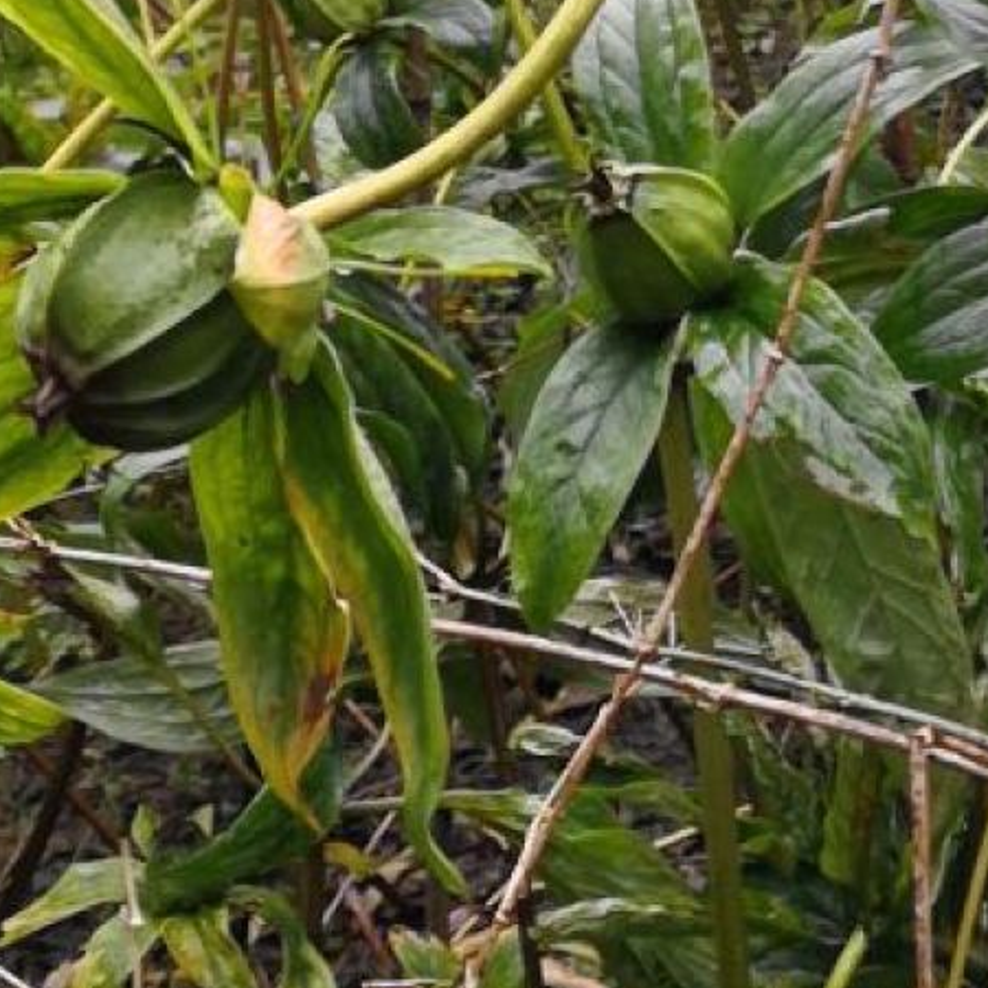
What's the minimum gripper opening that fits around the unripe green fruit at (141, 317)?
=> 47 mm
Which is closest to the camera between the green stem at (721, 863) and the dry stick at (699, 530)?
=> The dry stick
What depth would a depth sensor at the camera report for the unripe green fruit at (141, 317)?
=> 565 mm
